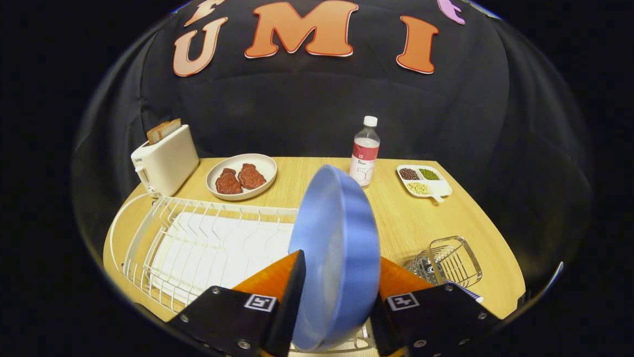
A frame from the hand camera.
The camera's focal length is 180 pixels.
Judging by depth only, is the beige plate at pixel (242, 176) nearer to the viewer than the point at (264, 142)? Yes or no?
Answer: Yes
Judging by depth only, is the point at (385, 255) nearer to the viewer than the point at (288, 49)? Yes or no?
Answer: Yes
Judging by depth only, is the point at (279, 244) nearer to the viewer than the point at (412, 157)? Yes or no?
Answer: Yes
Can you tell how far the point at (308, 165) is from the camera?
Answer: Approximately 544 millimeters.
What depth does the camera see the point at (471, 102) at?
Answer: Maybe 457 millimeters.
